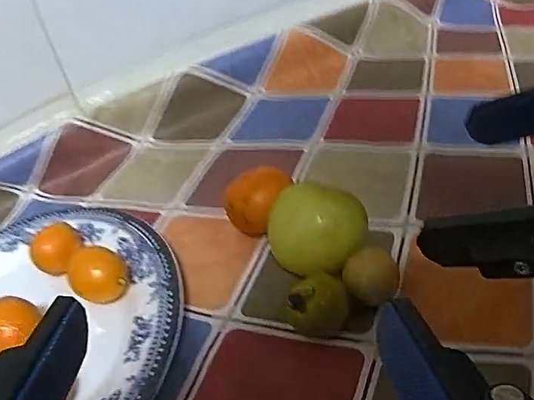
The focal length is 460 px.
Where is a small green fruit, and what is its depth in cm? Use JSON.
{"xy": [317, 302], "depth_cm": 19.2}
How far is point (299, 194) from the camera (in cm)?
22.0
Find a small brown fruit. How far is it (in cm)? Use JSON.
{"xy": [372, 272], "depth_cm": 19.7}
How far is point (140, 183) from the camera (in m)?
0.35
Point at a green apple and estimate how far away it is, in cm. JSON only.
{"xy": [317, 225], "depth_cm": 21.0}
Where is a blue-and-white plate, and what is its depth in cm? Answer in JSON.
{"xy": [154, 325], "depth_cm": 22.0}
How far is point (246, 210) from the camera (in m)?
0.25
